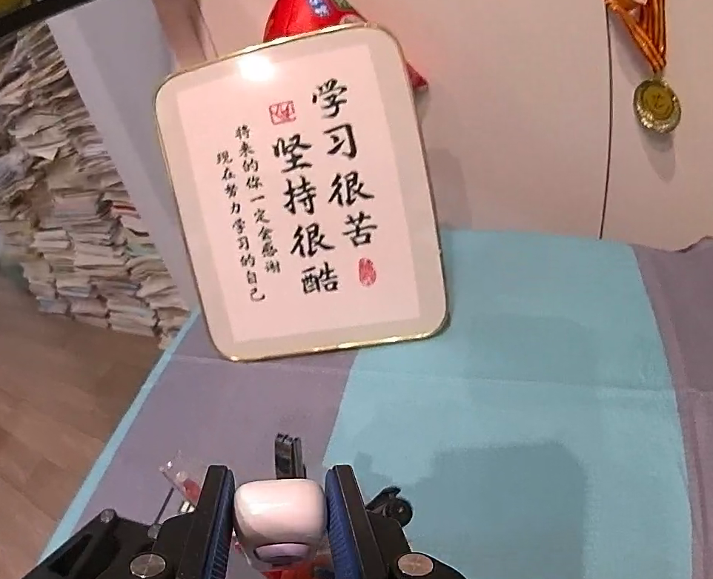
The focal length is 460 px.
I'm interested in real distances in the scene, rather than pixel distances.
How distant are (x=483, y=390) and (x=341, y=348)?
0.377 ft

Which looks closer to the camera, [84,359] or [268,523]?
[268,523]

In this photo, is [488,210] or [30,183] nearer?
[488,210]

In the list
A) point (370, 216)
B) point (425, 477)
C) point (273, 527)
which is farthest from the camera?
point (370, 216)

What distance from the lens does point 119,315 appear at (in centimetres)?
123.3

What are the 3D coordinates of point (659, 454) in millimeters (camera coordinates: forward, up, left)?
(242, -96, -208)

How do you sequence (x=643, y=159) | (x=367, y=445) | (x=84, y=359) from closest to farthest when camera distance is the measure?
(x=367, y=445) < (x=643, y=159) < (x=84, y=359)

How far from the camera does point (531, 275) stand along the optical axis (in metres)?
0.393

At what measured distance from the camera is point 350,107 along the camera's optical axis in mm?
311

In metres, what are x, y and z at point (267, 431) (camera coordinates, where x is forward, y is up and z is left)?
(0.307, -0.100, 0.062)

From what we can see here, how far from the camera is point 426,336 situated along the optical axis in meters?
0.351

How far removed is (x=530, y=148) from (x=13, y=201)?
1351mm

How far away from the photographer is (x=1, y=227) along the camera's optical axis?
1.186 metres

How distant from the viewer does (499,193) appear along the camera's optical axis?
60.2 centimetres

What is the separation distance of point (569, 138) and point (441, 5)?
0.220 m

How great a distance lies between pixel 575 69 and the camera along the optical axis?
17.89 inches

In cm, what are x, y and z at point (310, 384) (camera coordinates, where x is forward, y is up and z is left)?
(33.5, -7.1, 3.4)

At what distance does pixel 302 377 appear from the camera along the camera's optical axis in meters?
0.342

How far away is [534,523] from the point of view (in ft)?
0.747

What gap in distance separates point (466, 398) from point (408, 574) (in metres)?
0.247

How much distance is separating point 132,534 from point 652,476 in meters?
0.301

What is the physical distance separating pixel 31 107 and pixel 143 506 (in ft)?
3.211

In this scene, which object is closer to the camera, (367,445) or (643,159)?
(367,445)
